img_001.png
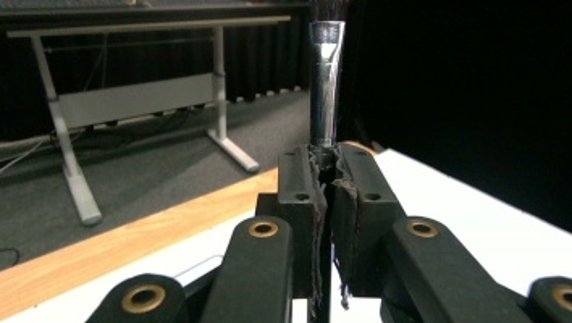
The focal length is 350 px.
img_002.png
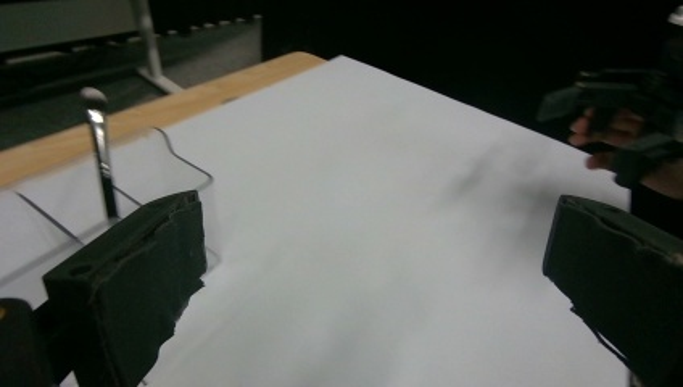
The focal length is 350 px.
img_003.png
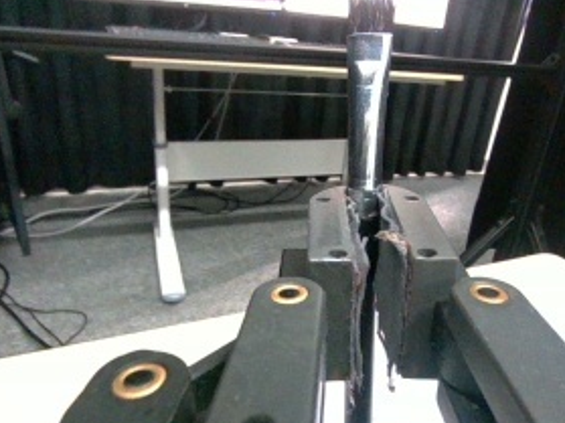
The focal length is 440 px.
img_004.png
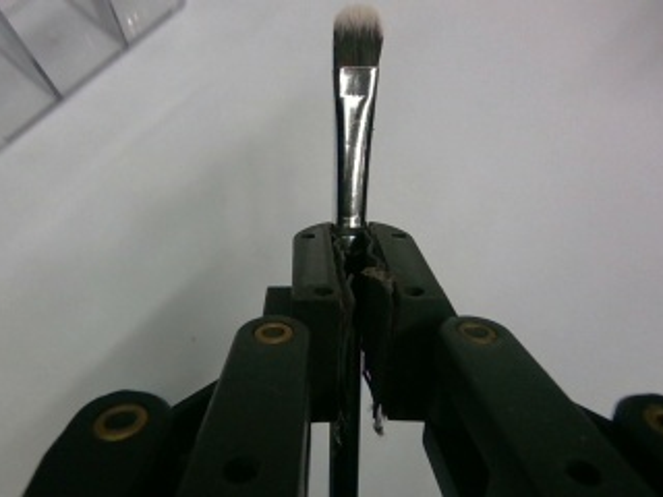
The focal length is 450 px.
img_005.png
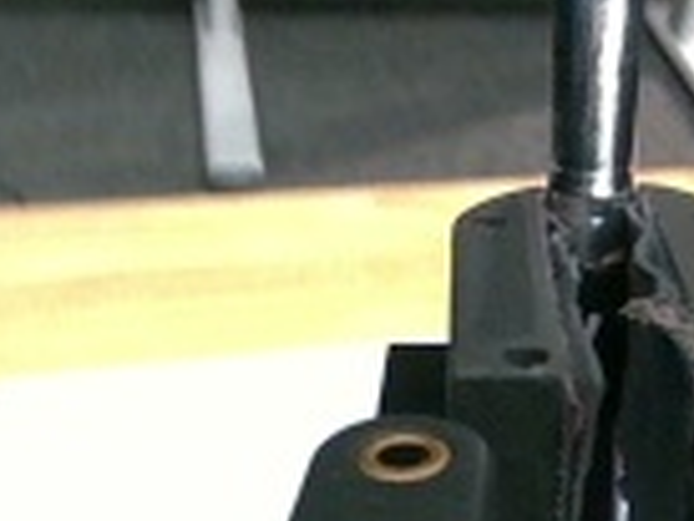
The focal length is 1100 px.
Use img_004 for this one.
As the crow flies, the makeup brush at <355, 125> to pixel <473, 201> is 14.4 centimetres.
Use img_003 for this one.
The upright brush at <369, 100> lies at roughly 9.1 centimetres from the camera.
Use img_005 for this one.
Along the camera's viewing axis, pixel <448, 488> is 6.8 centimetres out.
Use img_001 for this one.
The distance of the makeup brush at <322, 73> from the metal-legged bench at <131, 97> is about 173.4 centimetres.
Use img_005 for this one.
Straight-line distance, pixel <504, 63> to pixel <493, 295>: 167.7 centimetres.
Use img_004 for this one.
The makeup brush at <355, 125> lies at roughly 8.8 centimetres from the camera.
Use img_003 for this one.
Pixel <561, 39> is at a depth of 119.1 centimetres.
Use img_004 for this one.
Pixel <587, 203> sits 22.6 centimetres from the camera.
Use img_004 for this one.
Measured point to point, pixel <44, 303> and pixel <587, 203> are 25.2 centimetres apart.
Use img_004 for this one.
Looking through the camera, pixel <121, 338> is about 17.8 centimetres away.
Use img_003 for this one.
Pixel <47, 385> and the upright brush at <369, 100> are 36.5 centimetres apart.
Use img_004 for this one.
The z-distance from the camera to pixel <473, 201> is 21.8 centimetres.
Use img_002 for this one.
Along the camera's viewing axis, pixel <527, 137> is 52.4 centimetres out.
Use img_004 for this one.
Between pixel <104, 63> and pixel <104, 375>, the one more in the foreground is pixel <104, 375>.
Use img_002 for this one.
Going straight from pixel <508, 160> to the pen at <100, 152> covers 45.2 centimetres.
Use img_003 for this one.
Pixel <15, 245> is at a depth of 166.9 centimetres.
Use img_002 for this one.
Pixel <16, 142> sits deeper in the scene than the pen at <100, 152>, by 107.0 centimetres.
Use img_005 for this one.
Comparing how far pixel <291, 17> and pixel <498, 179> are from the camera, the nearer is pixel <498, 179>.
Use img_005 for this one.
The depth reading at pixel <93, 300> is 33.4 centimetres.
